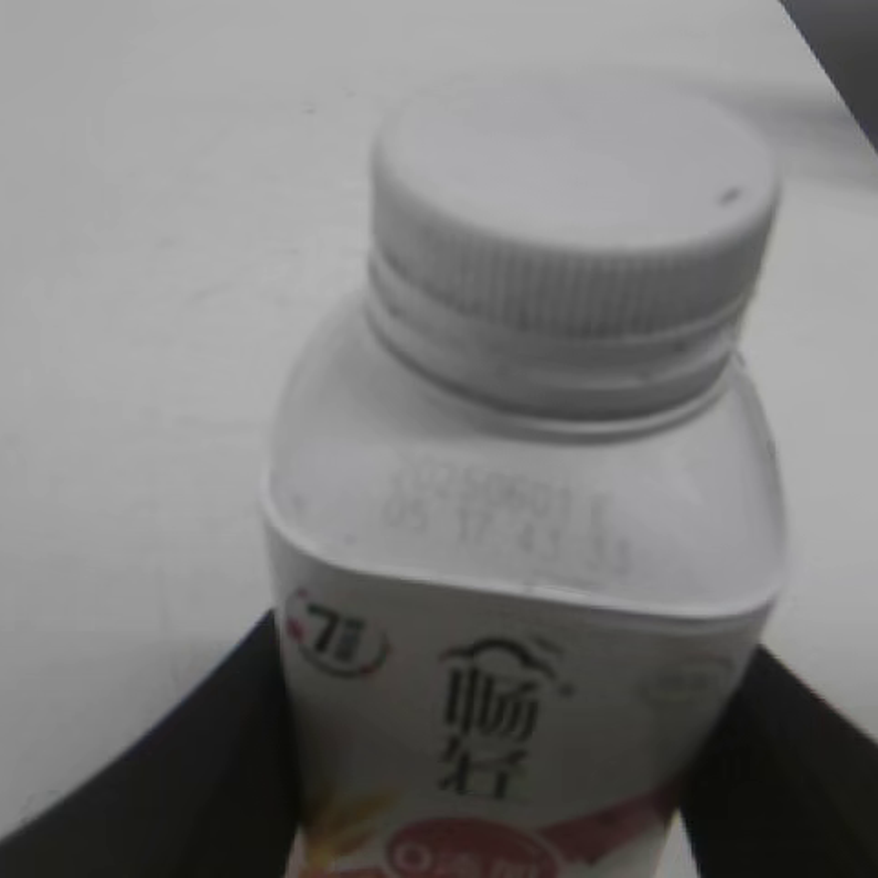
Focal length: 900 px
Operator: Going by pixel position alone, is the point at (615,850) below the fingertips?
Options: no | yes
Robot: yes
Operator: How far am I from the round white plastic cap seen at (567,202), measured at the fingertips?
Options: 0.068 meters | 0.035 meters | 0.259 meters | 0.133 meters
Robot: 0.068 meters
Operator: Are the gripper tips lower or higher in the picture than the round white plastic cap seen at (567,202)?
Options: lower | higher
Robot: lower
